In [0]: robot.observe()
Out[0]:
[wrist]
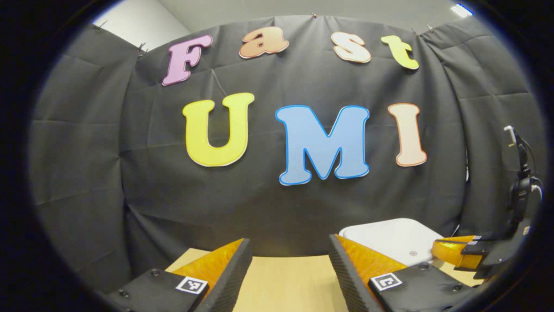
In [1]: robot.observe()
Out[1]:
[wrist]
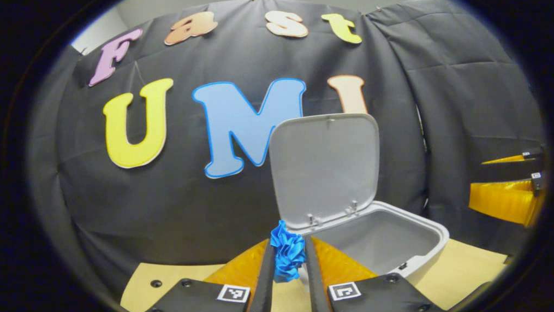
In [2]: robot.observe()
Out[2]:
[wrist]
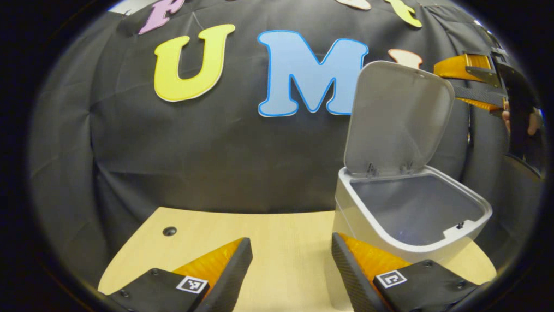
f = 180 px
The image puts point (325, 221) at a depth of 59.8 cm.
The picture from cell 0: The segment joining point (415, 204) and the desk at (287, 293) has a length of 70.7 cm.
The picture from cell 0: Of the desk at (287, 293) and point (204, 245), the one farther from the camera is point (204, 245).
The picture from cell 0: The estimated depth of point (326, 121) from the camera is 62.9 cm.
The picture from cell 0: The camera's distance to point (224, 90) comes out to 64.1 cm.
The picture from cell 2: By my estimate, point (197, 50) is 45.2 cm from the camera.
